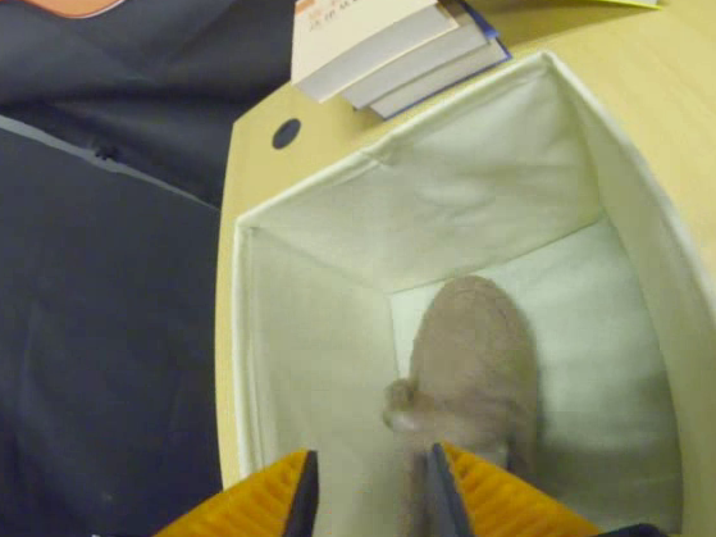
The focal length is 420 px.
The spot at pixel (138,212) appears at a camera distance of 30.6 inches.
Along the camera's viewing axis, the spot at pixel (495,176) is 8.4 inches out.
Of the spot at pixel (269,286) and the spot at pixel (702,278), the one sitting further away is the spot at pixel (269,286).
Measured from the camera, the spot at pixel (317,247) is 10.5 inches away.
The segment joining the spot at pixel (269,286) and the spot at pixel (138,212) has a length of 27.1 inches.
